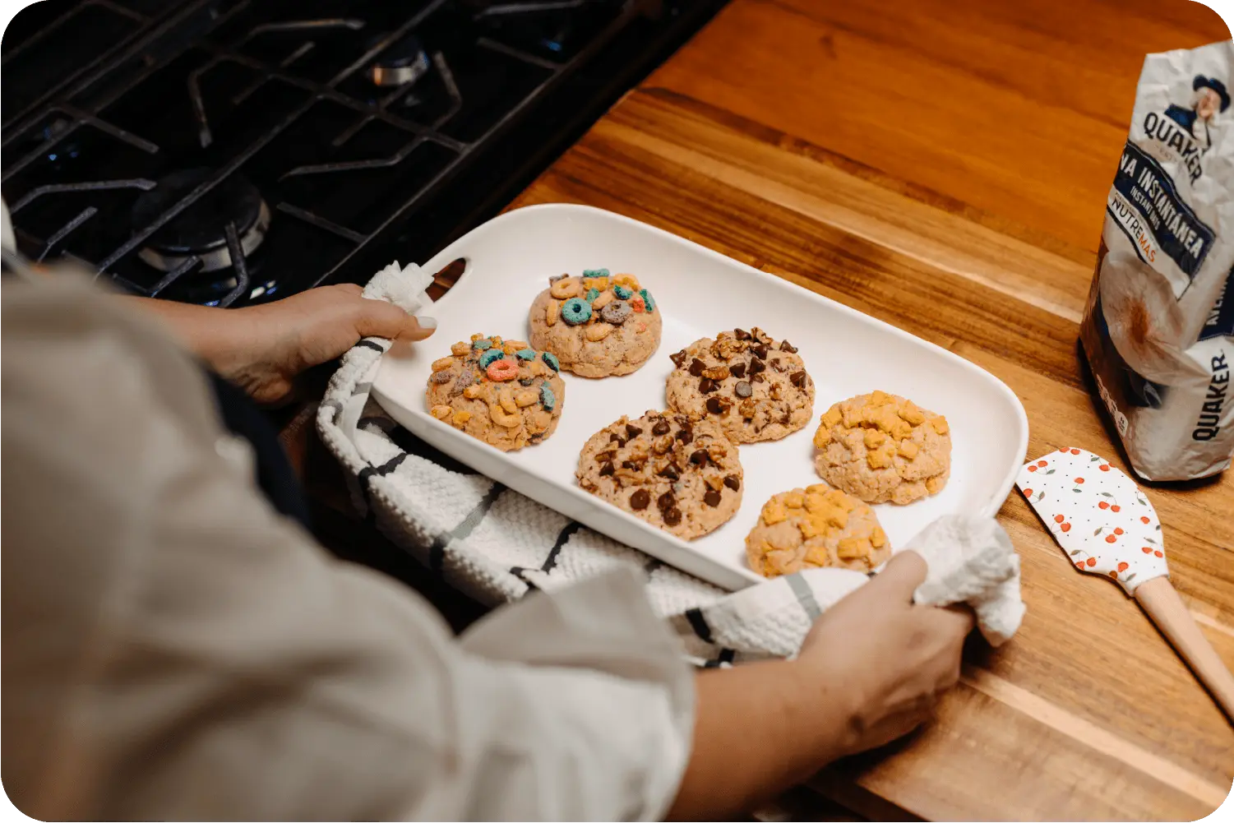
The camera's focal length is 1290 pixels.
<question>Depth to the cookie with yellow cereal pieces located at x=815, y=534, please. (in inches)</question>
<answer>26.3</answer>
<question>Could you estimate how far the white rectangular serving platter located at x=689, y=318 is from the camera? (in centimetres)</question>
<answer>81.4</answer>
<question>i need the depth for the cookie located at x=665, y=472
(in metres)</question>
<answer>0.709</answer>
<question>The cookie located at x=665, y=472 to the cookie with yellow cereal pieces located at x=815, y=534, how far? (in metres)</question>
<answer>0.092</answer>
